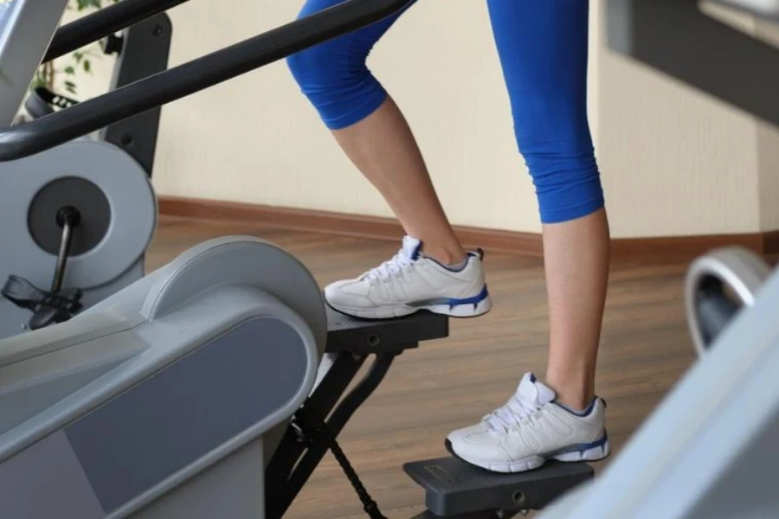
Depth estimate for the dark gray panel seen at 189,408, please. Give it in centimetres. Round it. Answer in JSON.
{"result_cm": 312}
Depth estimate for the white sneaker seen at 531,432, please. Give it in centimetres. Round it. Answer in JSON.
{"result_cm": 321}
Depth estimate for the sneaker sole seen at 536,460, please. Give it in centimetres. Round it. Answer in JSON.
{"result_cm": 323}
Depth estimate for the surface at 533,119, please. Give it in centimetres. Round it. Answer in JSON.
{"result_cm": 315}
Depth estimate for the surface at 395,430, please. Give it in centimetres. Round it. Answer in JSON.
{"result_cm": 446}
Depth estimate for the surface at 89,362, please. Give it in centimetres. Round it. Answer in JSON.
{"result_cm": 308}
